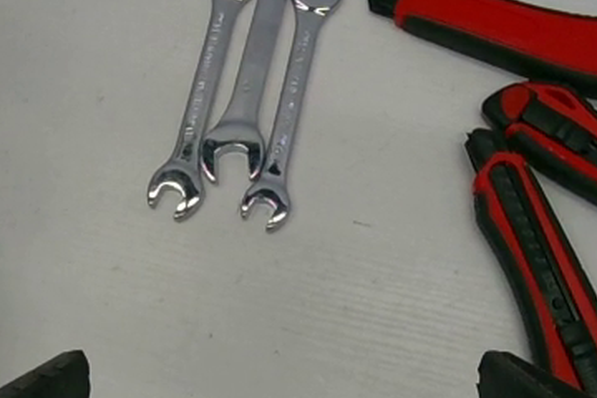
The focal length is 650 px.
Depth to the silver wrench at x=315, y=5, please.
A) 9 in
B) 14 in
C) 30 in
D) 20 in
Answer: B)
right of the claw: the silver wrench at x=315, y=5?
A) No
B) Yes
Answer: B)
